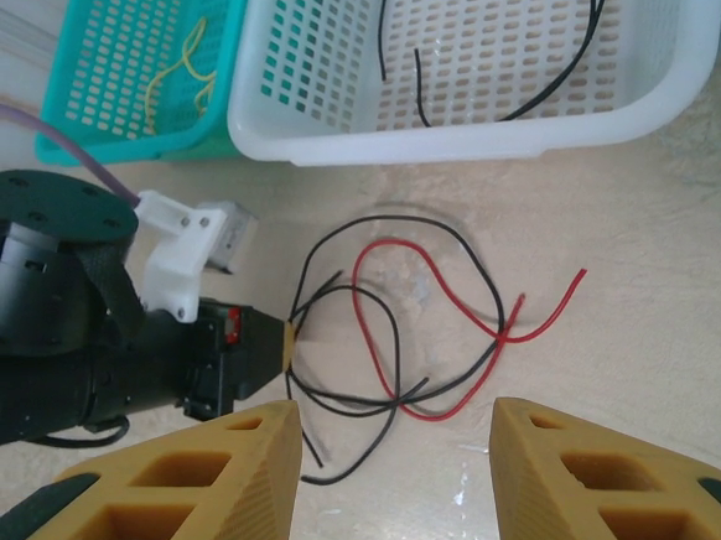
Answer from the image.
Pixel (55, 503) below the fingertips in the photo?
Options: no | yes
yes

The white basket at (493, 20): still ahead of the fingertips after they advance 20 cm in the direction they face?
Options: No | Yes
Yes

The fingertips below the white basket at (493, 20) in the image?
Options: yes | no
yes

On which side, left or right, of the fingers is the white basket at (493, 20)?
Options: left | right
right

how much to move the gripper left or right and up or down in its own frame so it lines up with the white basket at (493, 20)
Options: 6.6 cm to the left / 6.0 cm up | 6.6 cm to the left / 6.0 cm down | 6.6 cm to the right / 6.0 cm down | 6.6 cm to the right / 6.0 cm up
6.6 cm to the right / 6.0 cm up

